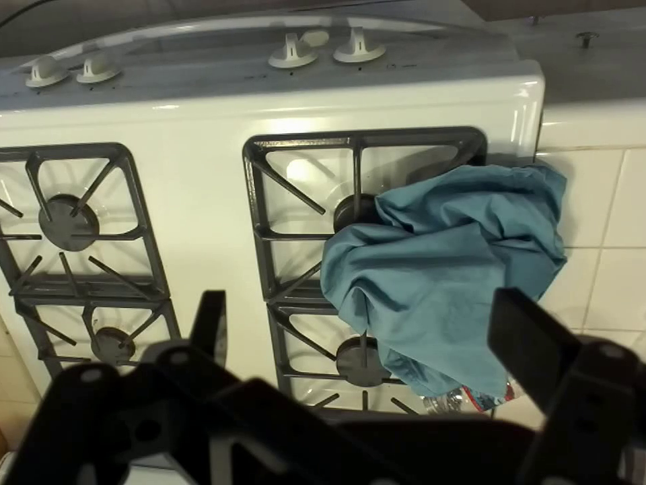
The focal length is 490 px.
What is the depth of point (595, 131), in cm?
48.3
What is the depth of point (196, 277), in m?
0.682
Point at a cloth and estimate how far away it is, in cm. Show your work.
Pixel: (464, 240)
Opposite edges: (320, 280), (552, 280)
Size in pixels = 552 − 320 = 232 px
Real size ≈ 24.7 cm
Distance = focal length × real size ÷ size in pixels = 490 × 24.7 ÷ 232 = 52.2 cm
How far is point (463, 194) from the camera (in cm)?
50.9
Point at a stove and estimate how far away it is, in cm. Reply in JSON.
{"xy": [147, 186], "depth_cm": 62.1}
